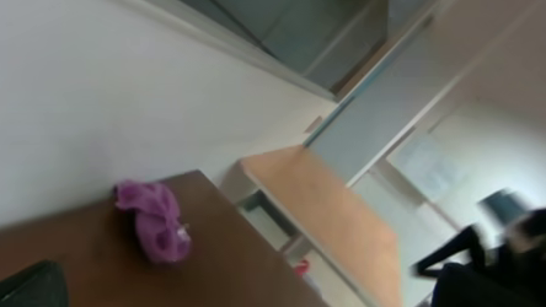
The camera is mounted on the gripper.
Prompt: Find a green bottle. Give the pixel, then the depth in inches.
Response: not in the image

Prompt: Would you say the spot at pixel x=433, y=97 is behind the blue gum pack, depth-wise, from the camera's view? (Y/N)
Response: no blue gum pack visible

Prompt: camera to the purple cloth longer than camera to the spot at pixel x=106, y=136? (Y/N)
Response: Y

